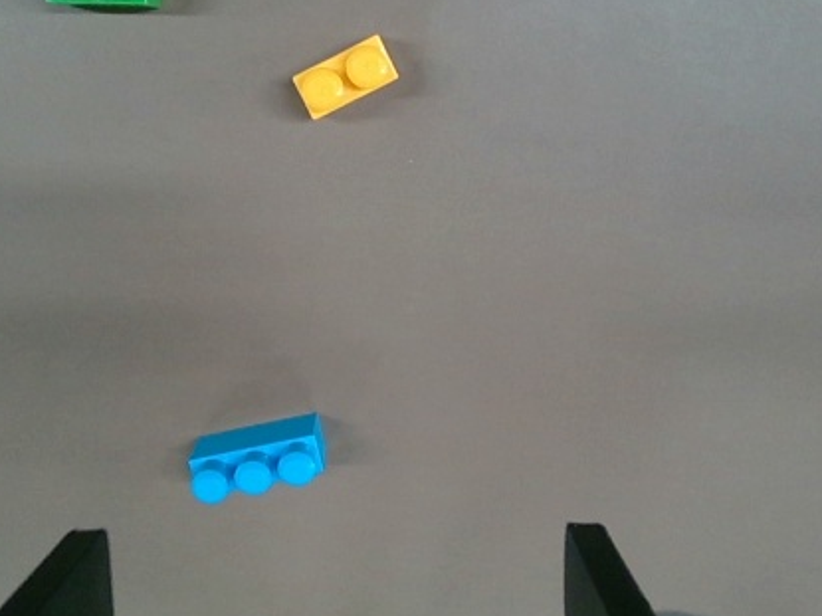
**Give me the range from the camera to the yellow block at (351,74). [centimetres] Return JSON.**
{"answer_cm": 48.0}

